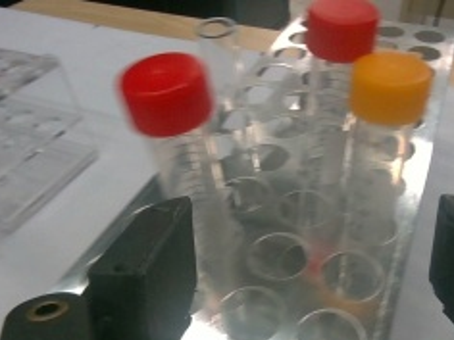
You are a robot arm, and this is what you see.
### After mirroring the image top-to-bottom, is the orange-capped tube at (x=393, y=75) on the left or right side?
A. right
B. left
A

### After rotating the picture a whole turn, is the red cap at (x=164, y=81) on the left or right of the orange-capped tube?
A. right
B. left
B

